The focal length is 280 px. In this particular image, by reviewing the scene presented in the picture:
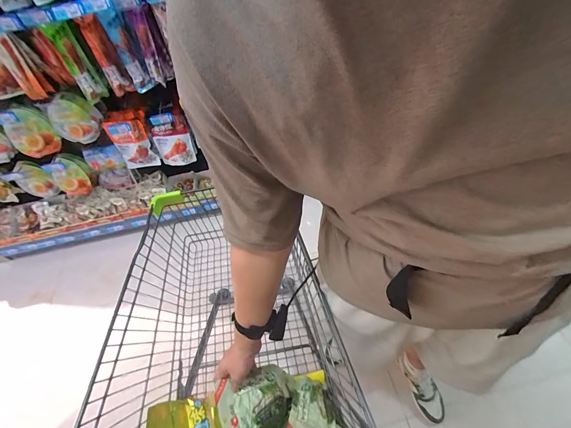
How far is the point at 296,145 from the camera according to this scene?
25.2 cm

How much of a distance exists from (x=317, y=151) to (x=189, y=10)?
0.14 meters

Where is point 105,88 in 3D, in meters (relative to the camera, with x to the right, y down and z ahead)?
(-0.757, -0.529, 1.185)

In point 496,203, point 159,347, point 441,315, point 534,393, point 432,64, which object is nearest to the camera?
point 432,64

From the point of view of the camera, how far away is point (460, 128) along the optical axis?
200 millimetres

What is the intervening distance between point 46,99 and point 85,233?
79.0 centimetres

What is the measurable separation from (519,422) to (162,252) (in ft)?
5.12

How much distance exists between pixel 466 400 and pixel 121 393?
1347mm

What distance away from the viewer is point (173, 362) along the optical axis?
82.9cm

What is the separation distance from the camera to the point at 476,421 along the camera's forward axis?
46.22 inches

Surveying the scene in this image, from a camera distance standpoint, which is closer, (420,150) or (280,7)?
(280,7)

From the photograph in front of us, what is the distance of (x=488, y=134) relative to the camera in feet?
0.66

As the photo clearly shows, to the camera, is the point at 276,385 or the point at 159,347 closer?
the point at 276,385

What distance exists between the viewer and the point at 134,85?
3.875 feet

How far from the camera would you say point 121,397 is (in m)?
0.59

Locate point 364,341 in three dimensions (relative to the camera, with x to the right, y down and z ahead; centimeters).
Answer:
(16.2, 26.1, 57.7)

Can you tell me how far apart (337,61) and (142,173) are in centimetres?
162.1

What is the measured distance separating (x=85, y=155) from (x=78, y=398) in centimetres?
169.4

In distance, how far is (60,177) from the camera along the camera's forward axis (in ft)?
4.58

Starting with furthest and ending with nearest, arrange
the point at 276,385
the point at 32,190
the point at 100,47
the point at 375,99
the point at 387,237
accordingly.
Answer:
the point at 32,190 → the point at 100,47 → the point at 276,385 → the point at 387,237 → the point at 375,99

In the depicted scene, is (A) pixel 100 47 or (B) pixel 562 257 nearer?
(B) pixel 562 257

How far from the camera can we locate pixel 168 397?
77.2 cm

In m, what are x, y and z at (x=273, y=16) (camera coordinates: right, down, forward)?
(-0.008, -0.134, 0.191)
